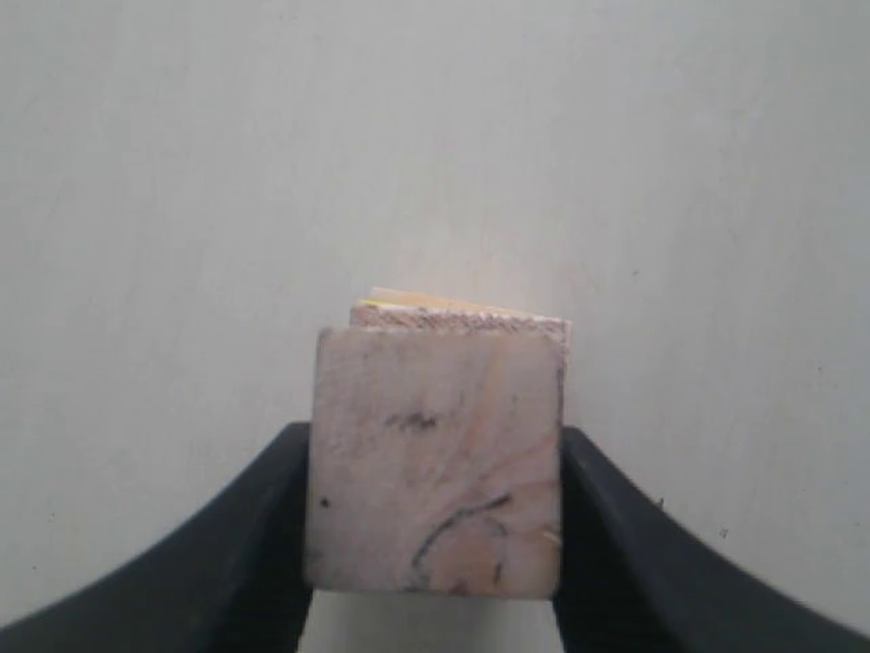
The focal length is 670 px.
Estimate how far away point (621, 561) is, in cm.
7.9
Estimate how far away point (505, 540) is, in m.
0.080
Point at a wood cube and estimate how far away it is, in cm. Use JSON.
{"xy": [432, 470], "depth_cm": 9.9}
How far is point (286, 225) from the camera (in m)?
0.347
